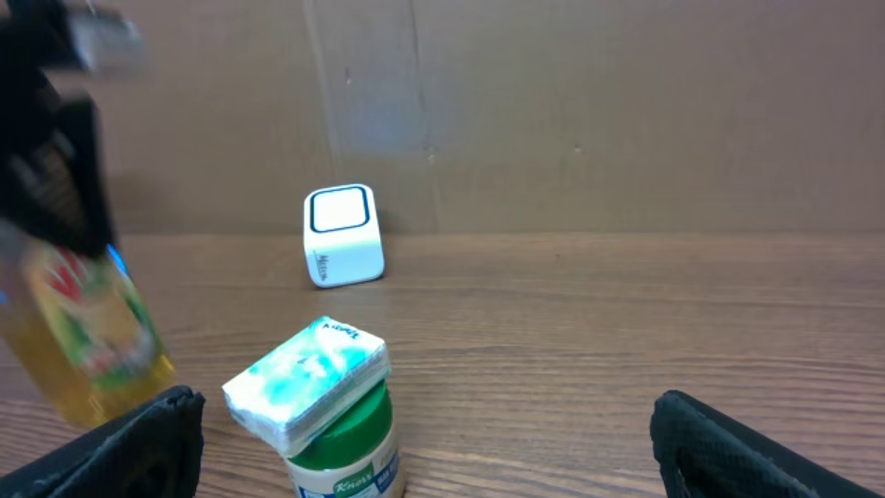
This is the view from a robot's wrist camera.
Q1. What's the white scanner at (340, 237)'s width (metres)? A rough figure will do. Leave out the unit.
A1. 0.09

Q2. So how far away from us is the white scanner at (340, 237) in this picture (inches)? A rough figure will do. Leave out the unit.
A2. 21

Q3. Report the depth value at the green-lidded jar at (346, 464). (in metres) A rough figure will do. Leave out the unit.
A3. 0.23

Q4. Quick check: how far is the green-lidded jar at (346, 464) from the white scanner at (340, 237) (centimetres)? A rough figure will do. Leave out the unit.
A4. 32

